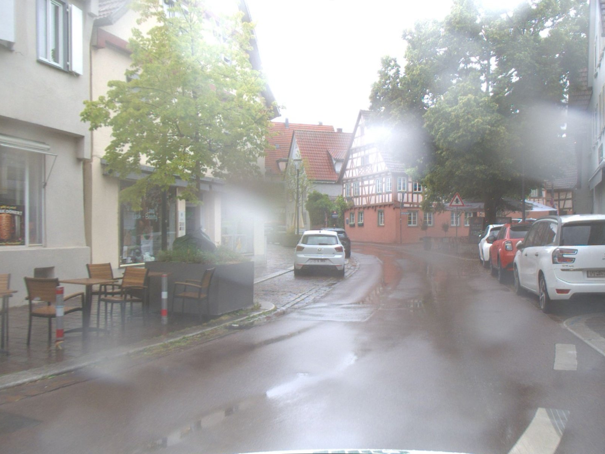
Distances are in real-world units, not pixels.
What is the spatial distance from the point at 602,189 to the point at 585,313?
15128 millimetres

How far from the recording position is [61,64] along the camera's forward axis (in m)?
13.0

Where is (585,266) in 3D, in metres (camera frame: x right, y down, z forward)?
(4.61, 0.62, 9.74)

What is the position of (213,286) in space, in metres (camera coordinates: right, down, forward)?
(-1.55, 0.98, 10.69)

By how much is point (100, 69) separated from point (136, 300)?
23.6 ft

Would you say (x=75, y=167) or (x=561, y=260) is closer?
(x=561, y=260)

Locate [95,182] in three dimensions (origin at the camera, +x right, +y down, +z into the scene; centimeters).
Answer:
(-493, -101, 1476)

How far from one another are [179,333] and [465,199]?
26504mm

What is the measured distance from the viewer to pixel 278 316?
11.0 metres

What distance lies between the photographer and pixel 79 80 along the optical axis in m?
13.4

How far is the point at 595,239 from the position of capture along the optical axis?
974cm

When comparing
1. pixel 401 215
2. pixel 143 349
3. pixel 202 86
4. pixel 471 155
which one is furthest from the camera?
pixel 401 215

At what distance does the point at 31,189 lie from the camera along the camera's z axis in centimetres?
1239

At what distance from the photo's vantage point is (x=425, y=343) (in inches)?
316

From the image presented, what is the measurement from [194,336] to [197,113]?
438 centimetres

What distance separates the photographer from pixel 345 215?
5655 centimetres

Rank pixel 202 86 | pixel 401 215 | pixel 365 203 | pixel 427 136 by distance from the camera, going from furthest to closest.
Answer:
1. pixel 365 203
2. pixel 401 215
3. pixel 427 136
4. pixel 202 86

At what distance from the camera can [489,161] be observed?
25.9 metres

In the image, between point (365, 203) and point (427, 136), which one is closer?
point (427, 136)

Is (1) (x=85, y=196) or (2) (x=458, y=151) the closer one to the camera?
(1) (x=85, y=196)

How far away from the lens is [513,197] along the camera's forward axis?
36.7 meters

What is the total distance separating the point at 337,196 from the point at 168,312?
4742 centimetres

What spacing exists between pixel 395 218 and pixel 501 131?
25369 mm
